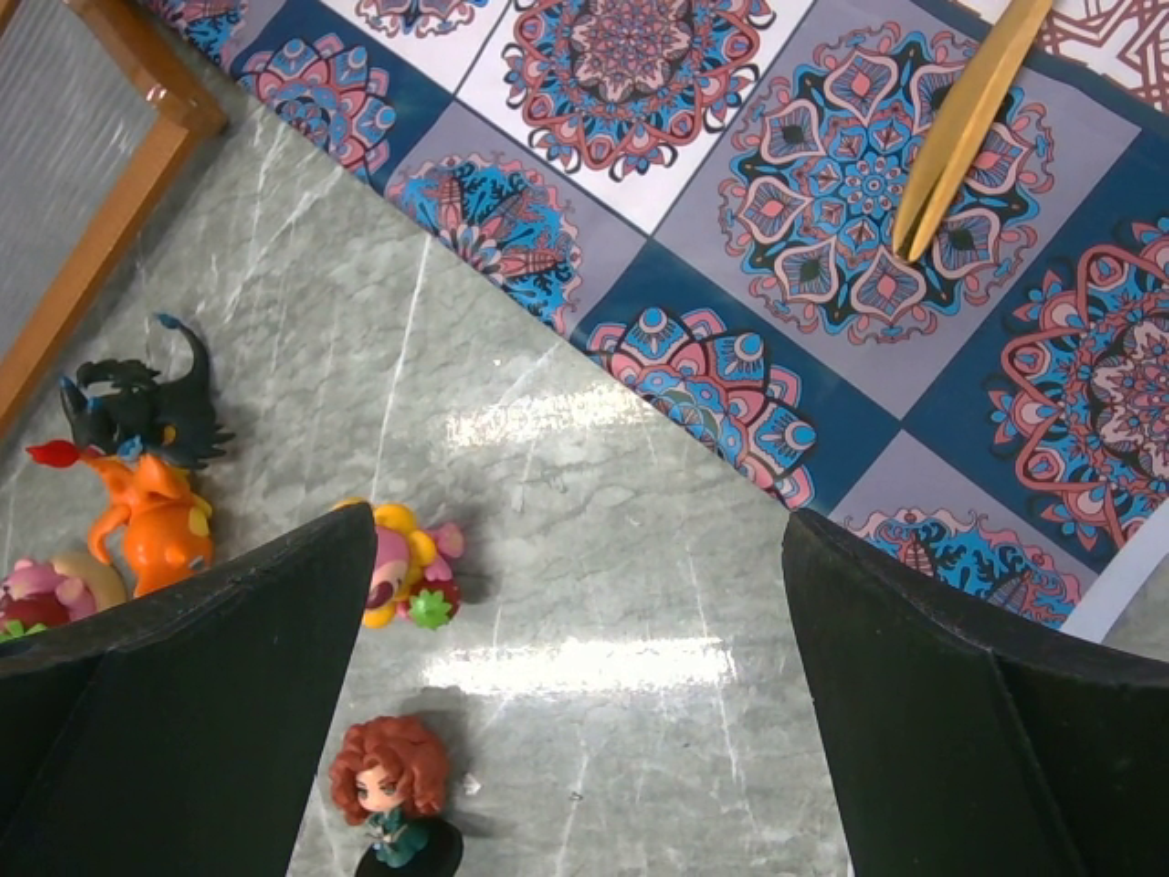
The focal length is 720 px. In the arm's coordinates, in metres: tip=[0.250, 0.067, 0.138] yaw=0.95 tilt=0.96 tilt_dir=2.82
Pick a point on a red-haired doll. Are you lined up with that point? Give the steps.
Red-haired doll: pixel (391, 768)
Going straight down, the gripper lands at: (723, 493)
Offset right in the image: about -0.126 m
Offset up in the image: about -0.111 m
Image right, in the arm's axes = (cos(yaw), sin(yaw)) = (cos(0.95), sin(0.95)) = (0.582, 0.813)
Image up, in the arm's axes = (-sin(yaw), cos(yaw)) = (-0.813, 0.582)
Move = offset right * image right + offset up * image up = -0.126 * (0.582, 0.813) + (-0.111) * (-0.813, 0.582) = (0.017, -0.167) m
New position = tip + move = (0.250, 0.067) + (0.017, -0.167) = (0.267, -0.100) m
Distance to move = sqrt(0.017^2 + (-0.167)^2) = 0.168 m
Lined up (within 0.02 m)? 0.168 >= 0.02, so no
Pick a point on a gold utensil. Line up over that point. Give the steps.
Gold utensil: pixel (968, 110)
Going straight down, the gripper lands at: (723, 493)
Offset right in the image: about 0.084 m
Offset up in the image: about 0.128 m
Image right, in the arm's axes = (cos(yaw), sin(yaw)) = (cos(0.95), sin(0.95)) = (0.582, 0.813)
Image up, in the arm's axes = (-sin(yaw), cos(yaw)) = (-0.813, 0.582)
Move = offset right * image right + offset up * image up = 0.084 * (0.582, 0.813) + 0.128 * (-0.813, 0.582) = (-0.055, 0.143) m
New position = tip + move = (0.250, 0.067) + (-0.055, 0.143) = (0.195, 0.210) m
Distance to move = sqrt((-0.055)^2 + 0.143^2) = 0.153 m
Already lined up (within 0.02 m)? 0.153 >= 0.02, so no
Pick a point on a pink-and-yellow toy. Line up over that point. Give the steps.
Pink-and-yellow toy: pixel (411, 585)
Going straight down, the gripper lands at: (723, 493)
Offset right in the image: about -0.122 m
Offset up in the image: about -0.039 m
Image right, in the arm's axes = (cos(yaw), sin(yaw)) = (cos(0.95), sin(0.95)) = (0.582, 0.813)
Image up, in the arm's axes = (-sin(yaw), cos(yaw)) = (-0.813, 0.582)
Move = offset right * image right + offset up * image up = -0.122 * (0.582, 0.813) + (-0.039) * (-0.813, 0.582) = (-0.039, -0.122) m
New position = tip + move = (0.250, 0.067) + (-0.039, -0.122) = (0.211, -0.055) m
Distance to move = sqrt((-0.039)^2 + (-0.122)^2) = 0.128 m
Already lined up (within 0.02 m)? 0.128 >= 0.02, so no
